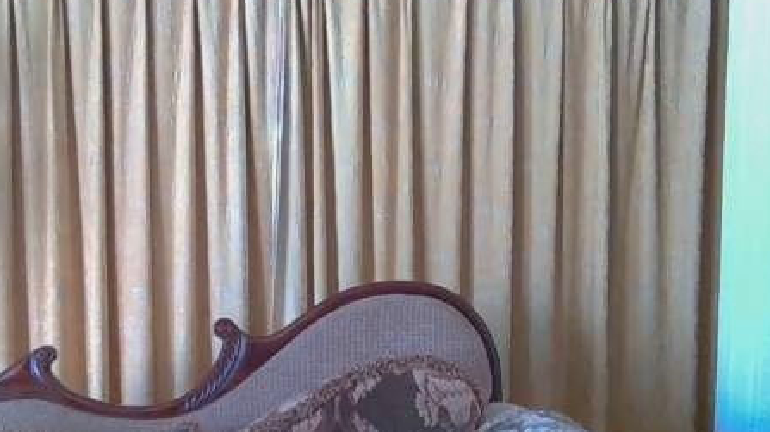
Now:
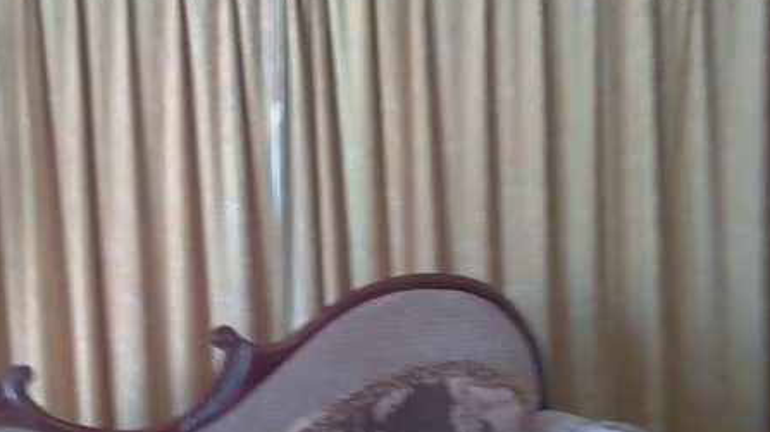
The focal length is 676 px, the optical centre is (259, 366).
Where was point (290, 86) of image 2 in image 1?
[289, 109]
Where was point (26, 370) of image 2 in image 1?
[50, 350]
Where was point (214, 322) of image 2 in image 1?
[215, 315]
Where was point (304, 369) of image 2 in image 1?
[292, 358]
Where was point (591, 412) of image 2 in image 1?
[544, 408]
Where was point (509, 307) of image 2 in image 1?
[471, 313]
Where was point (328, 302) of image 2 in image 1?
[315, 301]
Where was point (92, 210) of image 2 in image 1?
[108, 211]
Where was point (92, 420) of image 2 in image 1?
[101, 397]
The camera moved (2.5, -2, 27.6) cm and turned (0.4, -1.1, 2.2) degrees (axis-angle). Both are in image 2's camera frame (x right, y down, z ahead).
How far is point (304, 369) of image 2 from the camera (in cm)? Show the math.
Match in image 1: (292, 358)
Lens distortion: small
With the camera's turn undone = (292, 358) rotated by (-0.4, 1.1, -2.2) degrees = (305, 361)
Parallax in y = 361 − 369 = -8 px, too small to triangulate
Depth by eye ≈ 170.8 cm
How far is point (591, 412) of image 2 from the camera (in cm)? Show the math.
Match in image 1: (544, 408)
Lens distortion: small
With the camera's turn undone = (544, 408) rotated by (-0.4, 1.1, -2.2) degrees = (561, 402)
Parallax in x = 561 − 591 = -30 px
Pixels from centre = 561 − 259 = 302 px
Depth = (focal length × move right − pixels from centre × move ahead) ÷ parallax = (676 × 2.5 − 302 × 27.6) ÷ (-30) = (1690 − 8335.2) ÷ (-30) = -6645.2 ÷ (-30) = 221.5 cm
